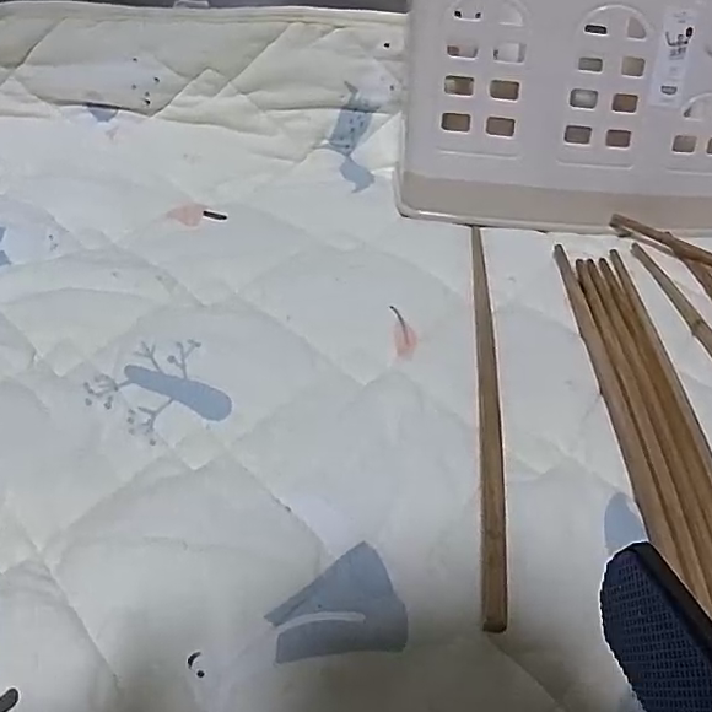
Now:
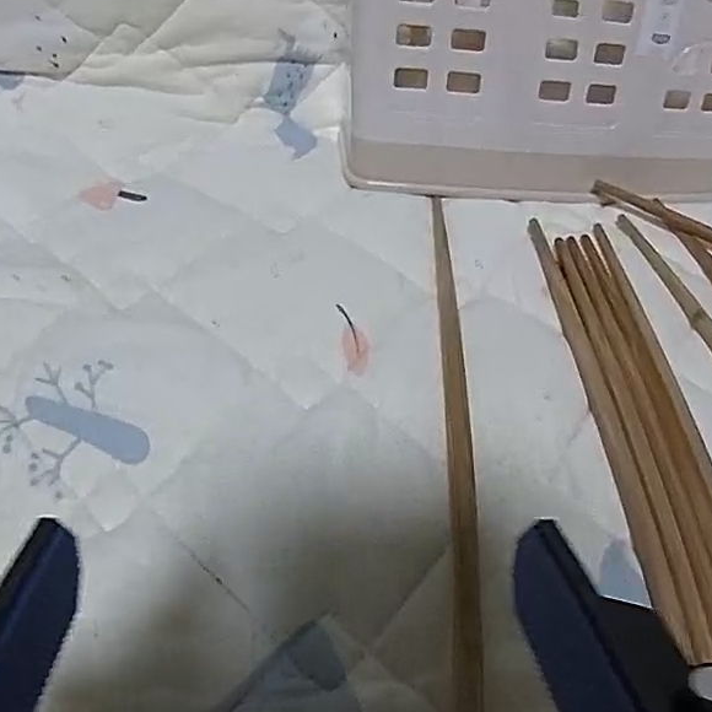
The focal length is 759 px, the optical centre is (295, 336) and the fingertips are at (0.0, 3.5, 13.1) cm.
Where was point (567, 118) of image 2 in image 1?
[589, 159]
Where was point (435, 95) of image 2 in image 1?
[476, 137]
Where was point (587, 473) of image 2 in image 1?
[598, 442]
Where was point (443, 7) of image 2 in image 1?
[484, 62]
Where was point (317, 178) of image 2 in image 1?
[374, 209]
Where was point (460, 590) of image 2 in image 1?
[487, 522]
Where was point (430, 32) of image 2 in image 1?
[472, 83]
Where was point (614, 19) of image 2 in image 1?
[630, 73]
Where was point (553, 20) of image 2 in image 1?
[577, 74]
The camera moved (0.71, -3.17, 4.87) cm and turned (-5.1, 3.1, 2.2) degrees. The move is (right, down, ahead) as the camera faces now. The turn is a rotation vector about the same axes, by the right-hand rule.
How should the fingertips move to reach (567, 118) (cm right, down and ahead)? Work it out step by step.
In image 1: (589, 159)
Lens distortion: large, but it mostly cancels out here
Without the rotation = (589, 159) rotated by (5.1, -3.1, -2.2) degrees = (541, 80)
Shift in y = 80 - 118 = -38 px
Pixels from centre = 80 - 336 = -256 px
Depth = (focal length * move down - pixels from centre * move ahead) / shift = (759 * (-3.17) - (-256) * 4.87) / (-38) = (-2406.03 - (-1246.72)) / (-38) = -1159.31 / (-38) = 30.5 cm
Right of the camera: about 11.8 cm
Down from the camera: about -9.5 cm
From the fingertips = (right, down, depth) - fingertips = (11.8, -9.5, 30.5) - (0.0, 3.5, 13.1) = (11.8, -13.0, 17.4) cm
Between the fingers? no
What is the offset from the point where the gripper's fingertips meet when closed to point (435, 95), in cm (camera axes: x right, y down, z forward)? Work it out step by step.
In image 1: (476, 137)
Lens distortion: small
Without the rotation = (476, 137) rotated by (5.1, -3.1, -2.2) degrees = (428, 59)
Shift in y = 59 - 95 = -36 px
Pixels from centre = 59 - 336 = -277 px
Depth = (focal length * move down - pixels from centre * move ahead) / shift = (759 * (-3.17) - (-277) * 4.87) / (-36) = (-2406.03 - (-1348.99)) / (-36) = -1057.04 / (-36) = 29.4 cm
Right of the camera: about 5.7 cm
Down from the camera: about -9.8 cm
From the fingertips = (right, down, depth) - fingertips = (5.7, -9.8, 29.4) - (0.0, 3.5, 13.1) = (5.7, -13.3, 16.3) cm
Between the fingers? no
